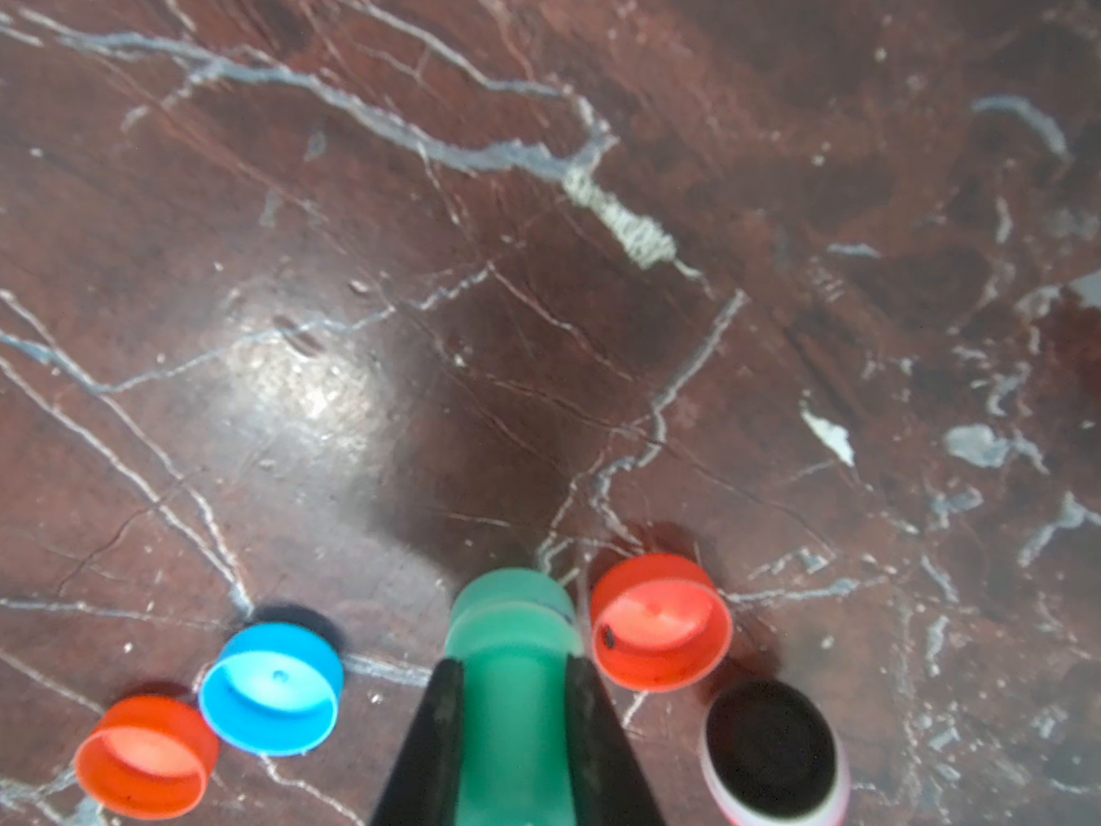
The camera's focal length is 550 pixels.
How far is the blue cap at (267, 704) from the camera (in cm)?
11.3
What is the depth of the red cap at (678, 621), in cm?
10.8
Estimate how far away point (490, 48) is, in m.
0.076
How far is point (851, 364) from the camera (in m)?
0.094
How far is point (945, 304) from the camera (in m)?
0.090
